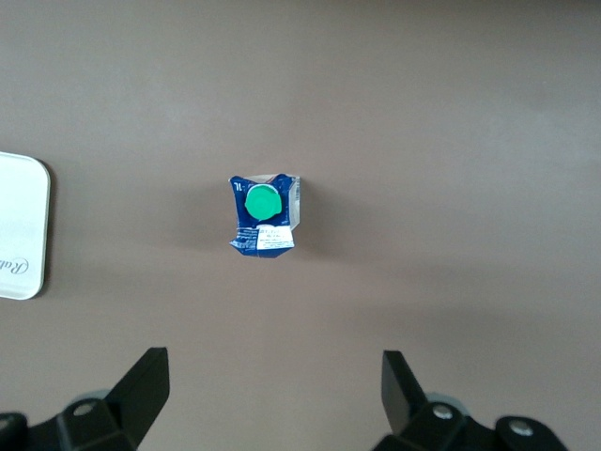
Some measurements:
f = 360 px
in gripper frame, up/down to the milk?
0.050 m up

Does the milk appear on the right-hand side relative to the gripper? Write 1 for yes and 0 for no.
0

The milk is how far from the camera?
0.338 m

